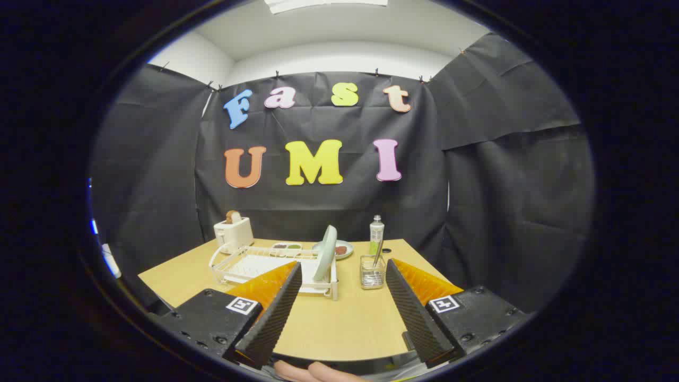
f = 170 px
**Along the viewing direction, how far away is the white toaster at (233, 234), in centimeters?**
Approximately 61.7 cm.

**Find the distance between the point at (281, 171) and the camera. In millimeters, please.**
Somewhere near 956 mm.

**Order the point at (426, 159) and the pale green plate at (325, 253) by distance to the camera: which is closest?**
The pale green plate at (325, 253) is nearer.

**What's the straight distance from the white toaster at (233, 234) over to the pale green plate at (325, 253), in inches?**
18.9 in

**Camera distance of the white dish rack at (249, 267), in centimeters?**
Around 50.8 cm.

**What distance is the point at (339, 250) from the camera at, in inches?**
Roughly 28.0 in from the viewpoint.

